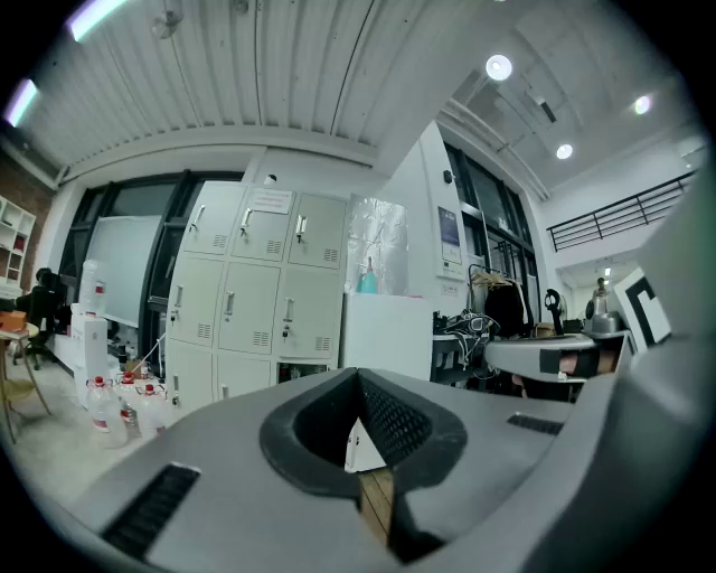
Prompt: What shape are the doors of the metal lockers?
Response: Rectangular

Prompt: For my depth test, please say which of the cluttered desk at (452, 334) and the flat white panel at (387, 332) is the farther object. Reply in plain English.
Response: Of the cluttered desk at (452, 334) and the flat white panel at (387, 332), the one sitting further away is the cluttered desk.

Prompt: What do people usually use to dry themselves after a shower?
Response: A towel

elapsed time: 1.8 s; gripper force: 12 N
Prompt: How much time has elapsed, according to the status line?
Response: The elapsed time is 1.8 s.

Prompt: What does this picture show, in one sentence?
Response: A fisheye view past a grey gripper shows an indoor workspace with metal lockers, large water bottles, windows and a cluttered work area.

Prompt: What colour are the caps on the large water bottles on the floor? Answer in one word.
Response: Red

